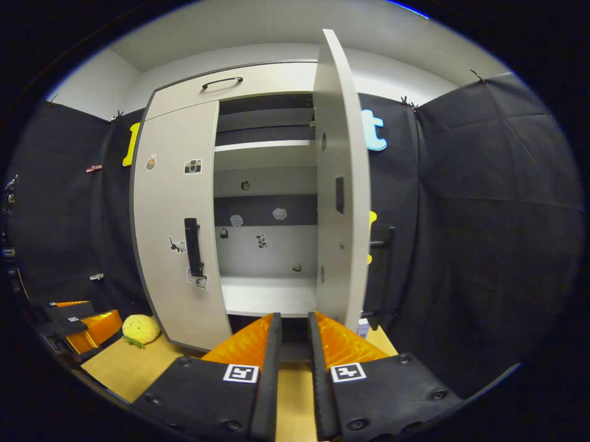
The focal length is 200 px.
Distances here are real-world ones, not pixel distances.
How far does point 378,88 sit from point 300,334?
141.7 centimetres

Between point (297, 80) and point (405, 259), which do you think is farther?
point (405, 259)

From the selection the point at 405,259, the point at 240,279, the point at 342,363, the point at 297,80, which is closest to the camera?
the point at 342,363

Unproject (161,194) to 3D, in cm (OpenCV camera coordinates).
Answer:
(-32.4, -7.4, 39.5)

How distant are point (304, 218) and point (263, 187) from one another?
0.190 meters

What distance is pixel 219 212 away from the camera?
2.295ft

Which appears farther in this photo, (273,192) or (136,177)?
(273,192)

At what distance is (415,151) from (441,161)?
6.73 inches

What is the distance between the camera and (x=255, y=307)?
0.461 metres

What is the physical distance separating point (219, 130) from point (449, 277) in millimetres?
1241

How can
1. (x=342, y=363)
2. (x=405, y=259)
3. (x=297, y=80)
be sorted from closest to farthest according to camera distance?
1. (x=342, y=363)
2. (x=297, y=80)
3. (x=405, y=259)

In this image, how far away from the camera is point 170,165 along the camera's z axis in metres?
0.388

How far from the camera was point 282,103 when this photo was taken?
0.465 metres

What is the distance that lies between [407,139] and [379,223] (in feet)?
1.805

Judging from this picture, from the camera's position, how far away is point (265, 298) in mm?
518

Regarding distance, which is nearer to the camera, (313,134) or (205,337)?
(205,337)

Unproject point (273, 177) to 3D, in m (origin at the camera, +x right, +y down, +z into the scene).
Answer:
(-0.077, -0.174, 0.677)

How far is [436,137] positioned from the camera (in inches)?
28.34

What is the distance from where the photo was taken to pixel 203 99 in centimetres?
37.5

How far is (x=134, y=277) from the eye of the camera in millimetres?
853

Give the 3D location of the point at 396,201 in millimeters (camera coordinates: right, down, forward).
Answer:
(500, -114, 878)

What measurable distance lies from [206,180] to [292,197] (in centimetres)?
34.5

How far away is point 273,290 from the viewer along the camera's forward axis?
22.64 inches
